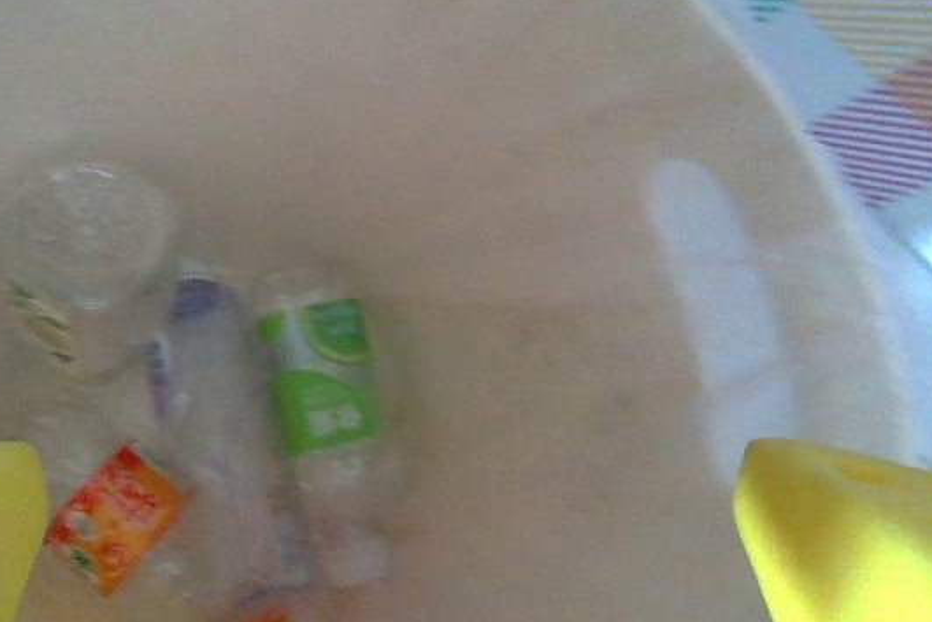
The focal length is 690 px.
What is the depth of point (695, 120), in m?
0.177
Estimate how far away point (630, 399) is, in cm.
21.2
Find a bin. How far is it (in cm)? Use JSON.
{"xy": [399, 48], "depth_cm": 22.4}
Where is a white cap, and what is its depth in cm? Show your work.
Pixel: (355, 564)
Edge pixels: (326, 573), (389, 552)
Size in pixels = √((389 − 326)² + (573 − 552)²) = 66 px
Actual size ≈ 3.2 cm
Depth = focal length × actual size / size in pixels = 690 × 3.2 / 66 = 33.5 cm
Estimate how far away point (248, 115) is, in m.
0.256
